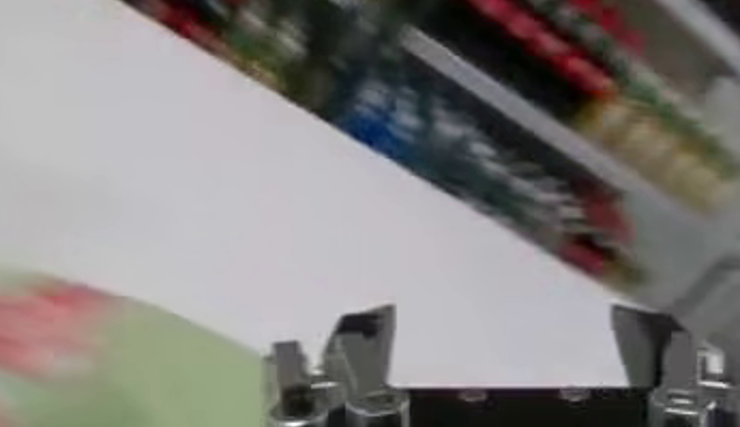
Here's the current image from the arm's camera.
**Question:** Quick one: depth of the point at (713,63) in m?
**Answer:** 1.73 m

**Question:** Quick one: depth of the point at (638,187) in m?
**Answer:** 1.48 m

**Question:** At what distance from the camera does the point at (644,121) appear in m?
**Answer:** 1.42 m

